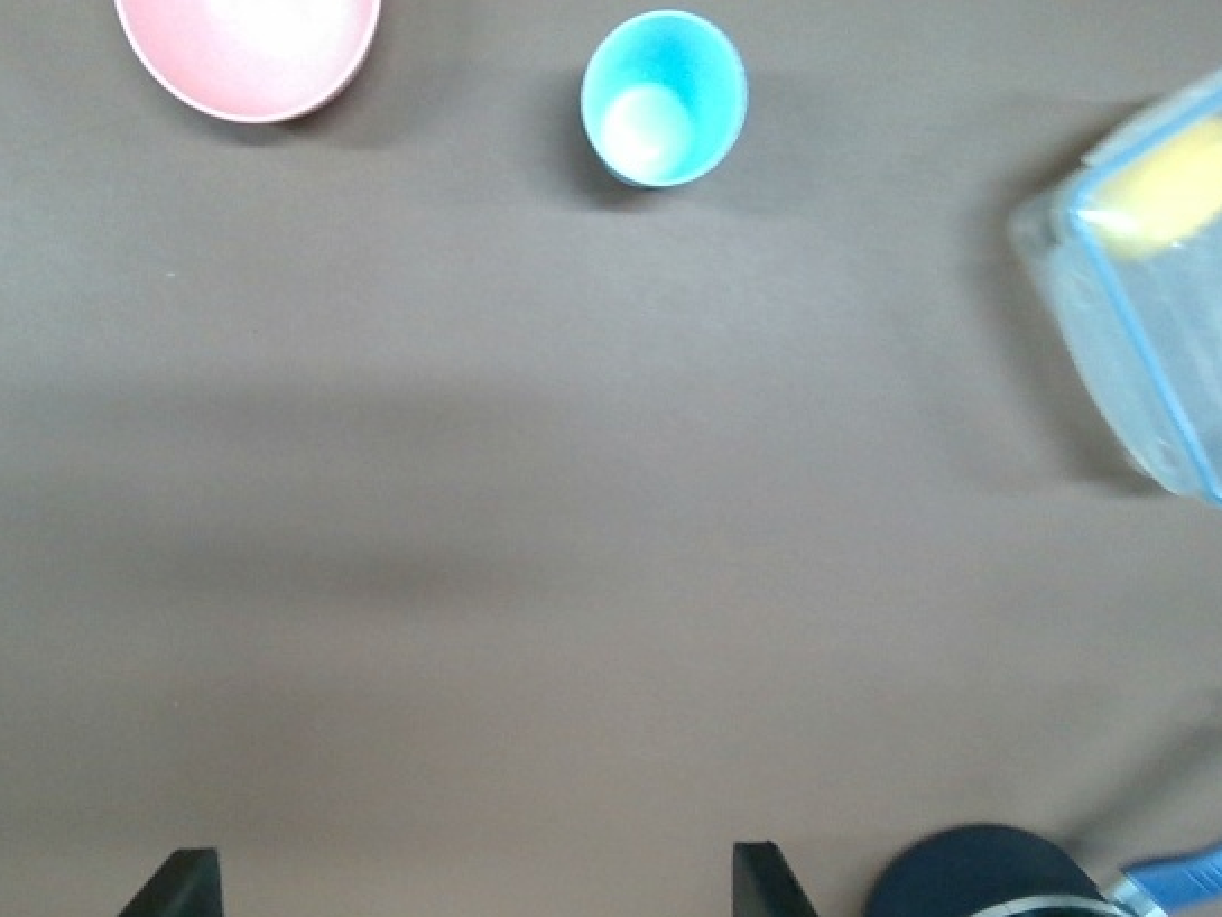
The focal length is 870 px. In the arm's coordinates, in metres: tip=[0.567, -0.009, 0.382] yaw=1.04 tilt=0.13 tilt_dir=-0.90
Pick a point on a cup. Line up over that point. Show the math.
Cup: at (664, 81)
Spot straight below the gripper: (543, 489)
Error right in the picture ≈ 0.069 m
Error up in the picture ≈ 0.227 m
Picture right, in the arm's axes = (cos(yaw), sin(yaw)) = (cos(1.04), sin(1.04)) = (0.506, 0.862)
Picture up, in the arm's axes = (-sin(yaw), cos(yaw)) = (-0.862, 0.506)
Move = error right * picture right + error up * picture up = 0.069 * (0.506, 0.862) + 0.227 * (-0.862, 0.506) = (-0.161, 0.174) m
Goal = tip + move = (0.567, -0.009) + (-0.161, 0.174) = (0.406, 0.165) m
Length of the move = sqrt((-0.161)^2 + 0.174^2) = 0.237 m
Lined up before moving (within 0.02 m)? 0.237 >= 0.02, so no
